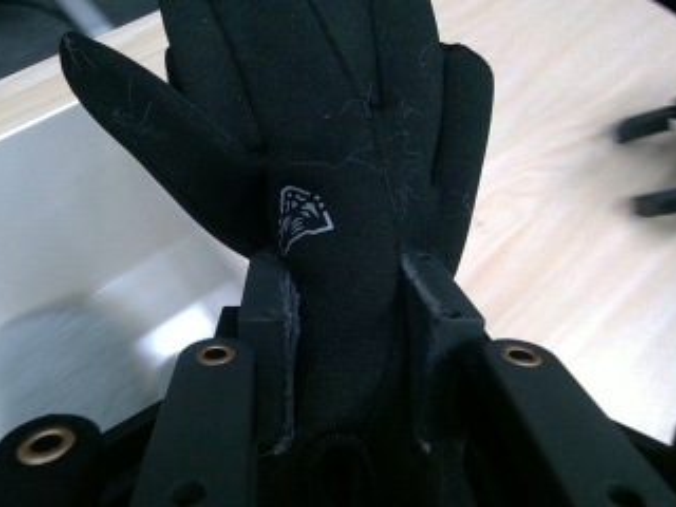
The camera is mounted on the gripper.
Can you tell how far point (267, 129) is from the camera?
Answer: 11 cm
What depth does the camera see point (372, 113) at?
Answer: 12 cm
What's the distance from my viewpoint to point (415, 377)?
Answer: 9 cm
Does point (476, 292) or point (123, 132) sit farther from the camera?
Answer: point (476, 292)
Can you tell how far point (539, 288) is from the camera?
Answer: 35 cm
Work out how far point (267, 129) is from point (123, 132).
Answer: 3 cm
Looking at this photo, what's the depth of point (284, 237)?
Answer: 10 cm
